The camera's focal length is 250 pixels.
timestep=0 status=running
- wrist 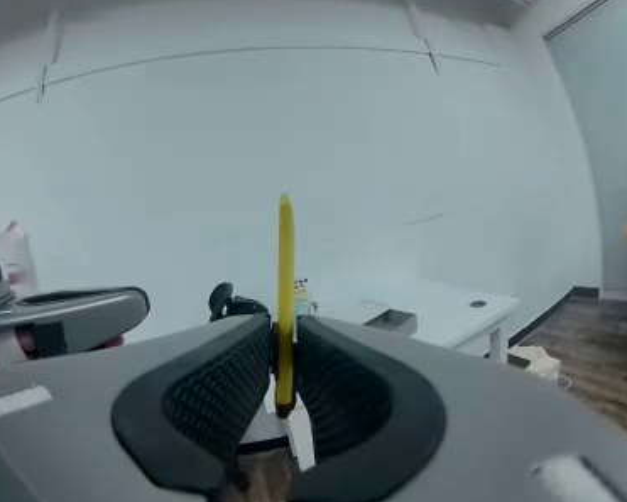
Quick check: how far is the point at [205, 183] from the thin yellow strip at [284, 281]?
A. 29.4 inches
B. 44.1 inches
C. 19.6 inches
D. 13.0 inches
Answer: B
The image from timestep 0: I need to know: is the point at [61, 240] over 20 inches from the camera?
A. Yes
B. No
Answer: A
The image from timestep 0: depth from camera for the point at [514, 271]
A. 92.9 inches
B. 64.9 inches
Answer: B
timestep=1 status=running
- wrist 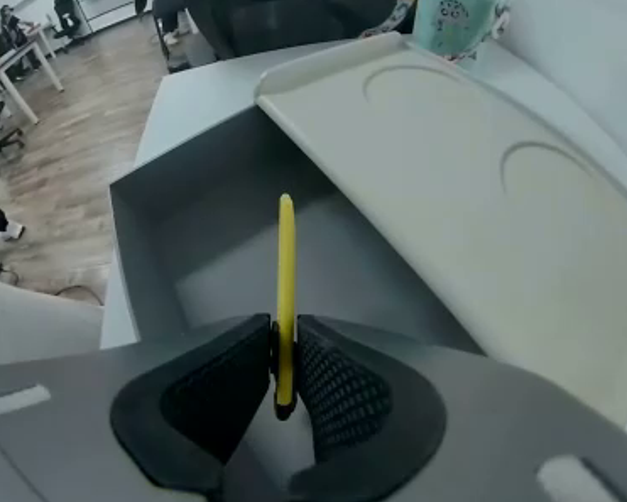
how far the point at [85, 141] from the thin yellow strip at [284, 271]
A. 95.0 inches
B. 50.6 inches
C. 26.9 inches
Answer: A
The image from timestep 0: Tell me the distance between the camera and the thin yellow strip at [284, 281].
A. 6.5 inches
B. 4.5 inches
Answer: B
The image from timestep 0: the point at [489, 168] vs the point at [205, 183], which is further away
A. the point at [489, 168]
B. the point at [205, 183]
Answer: A
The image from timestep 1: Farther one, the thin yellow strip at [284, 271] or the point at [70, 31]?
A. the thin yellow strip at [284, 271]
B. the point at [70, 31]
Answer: B
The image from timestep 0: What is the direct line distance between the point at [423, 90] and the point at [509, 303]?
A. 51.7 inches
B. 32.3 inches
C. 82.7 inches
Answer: A
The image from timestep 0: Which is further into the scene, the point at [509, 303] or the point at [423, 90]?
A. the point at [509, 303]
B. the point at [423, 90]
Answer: B
